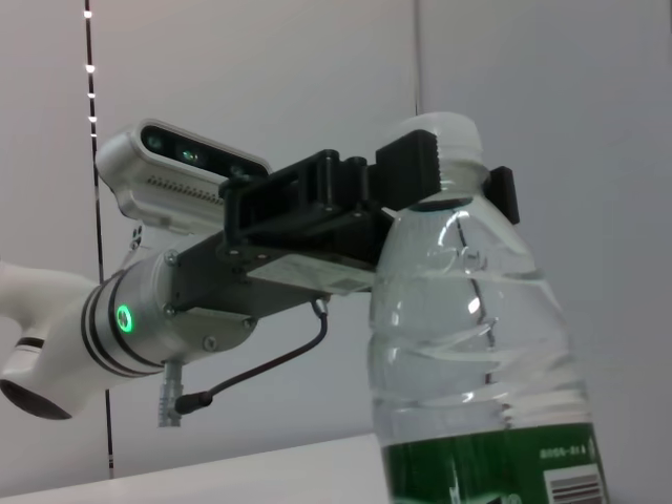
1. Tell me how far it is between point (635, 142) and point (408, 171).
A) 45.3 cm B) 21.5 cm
A)
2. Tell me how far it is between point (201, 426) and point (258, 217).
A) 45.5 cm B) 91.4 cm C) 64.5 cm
C)
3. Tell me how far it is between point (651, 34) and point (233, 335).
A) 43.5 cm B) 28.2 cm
A)
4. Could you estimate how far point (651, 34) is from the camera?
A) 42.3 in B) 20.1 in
B)
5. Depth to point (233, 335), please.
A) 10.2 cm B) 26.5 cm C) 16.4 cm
B)
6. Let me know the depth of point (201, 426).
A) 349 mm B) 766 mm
B)
